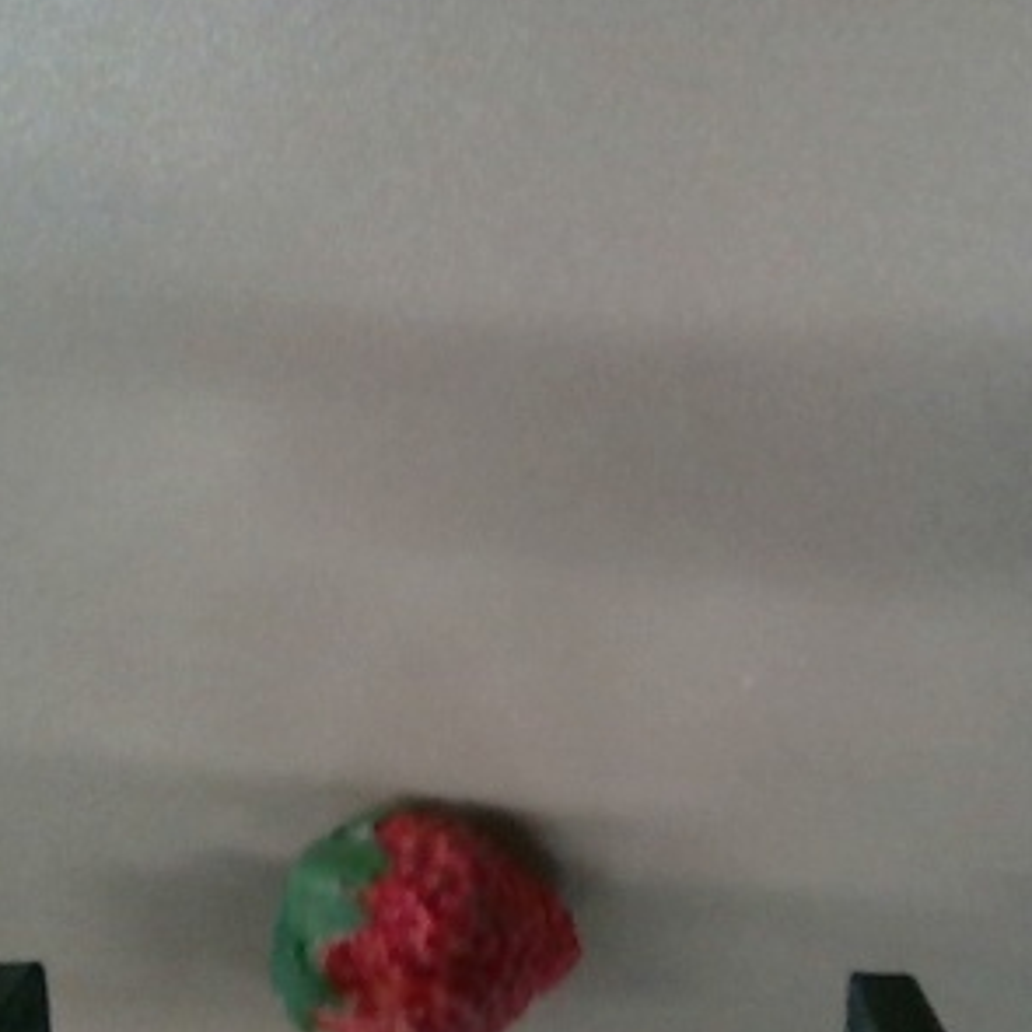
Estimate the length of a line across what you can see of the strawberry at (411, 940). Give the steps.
Actual span ≈ 3.3 cm
Edges: (314, 843), (502, 1031)
Span in pixels = sqrt((502 - 314)^2 + (1031 - 843)^2) = 266 px
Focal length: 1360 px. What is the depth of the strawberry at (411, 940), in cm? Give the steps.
Depth = focal length * actual span / span in pixels = 1360 * 3.3 / 266 = 16.9 cm
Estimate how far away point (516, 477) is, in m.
0.169
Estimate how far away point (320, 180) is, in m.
0.162
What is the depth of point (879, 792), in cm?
17.7
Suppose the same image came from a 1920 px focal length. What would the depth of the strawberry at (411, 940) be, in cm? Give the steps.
Depth = focal length * actual span / span in pixels = 1920 * 3.3 / 266 = 23.8 cm
